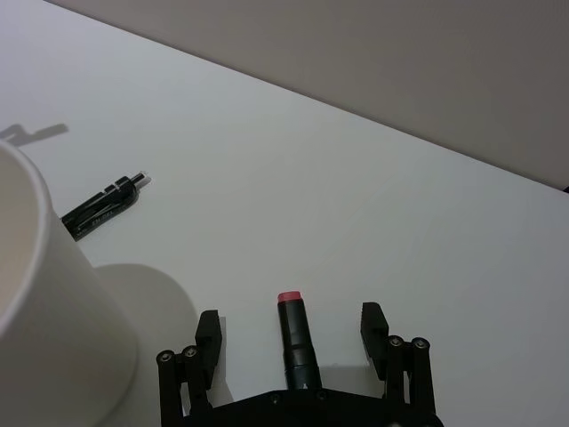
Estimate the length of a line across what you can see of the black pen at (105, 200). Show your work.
True size: about 1.8 cm
Endpoints: (99, 191), (116, 215)
Size in pixels = sqrt((116 - 99)^2 + (215 - 191)^2) = 29 px
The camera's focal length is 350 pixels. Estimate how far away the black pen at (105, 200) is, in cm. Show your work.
Depth = focal length * true size / size in pixels = 350 * 1.8 / 29 = 21.7 cm
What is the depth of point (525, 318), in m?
0.197
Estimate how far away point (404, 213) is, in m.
0.229
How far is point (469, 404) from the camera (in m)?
0.176
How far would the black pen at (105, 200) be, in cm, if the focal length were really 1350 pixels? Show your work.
Depth = focal length * true size / size in pixels = 1350 * 1.8 / 29 = 83.8 cm
